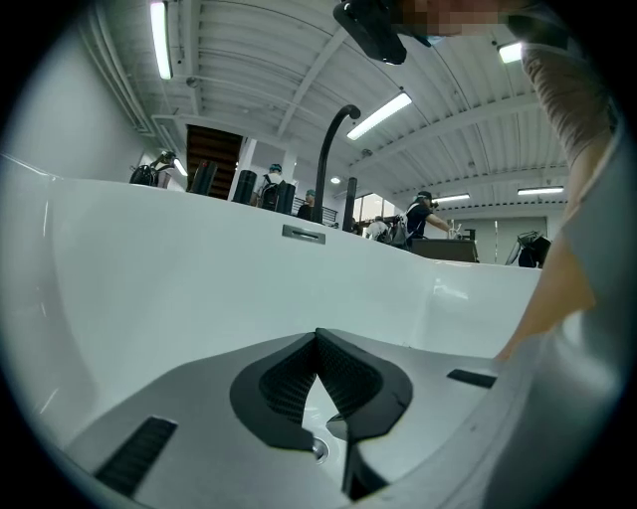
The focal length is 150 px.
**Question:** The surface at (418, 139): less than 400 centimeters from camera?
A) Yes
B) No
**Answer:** A

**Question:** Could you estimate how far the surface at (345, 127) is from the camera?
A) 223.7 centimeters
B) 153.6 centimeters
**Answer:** A

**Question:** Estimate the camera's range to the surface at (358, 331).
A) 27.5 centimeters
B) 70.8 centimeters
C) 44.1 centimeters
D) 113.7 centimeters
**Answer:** C

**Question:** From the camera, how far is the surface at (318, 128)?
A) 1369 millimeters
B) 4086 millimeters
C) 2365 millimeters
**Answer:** C

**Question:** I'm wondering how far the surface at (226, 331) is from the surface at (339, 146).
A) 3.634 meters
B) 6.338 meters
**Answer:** A

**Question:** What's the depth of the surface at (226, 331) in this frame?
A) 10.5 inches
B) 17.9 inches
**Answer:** A

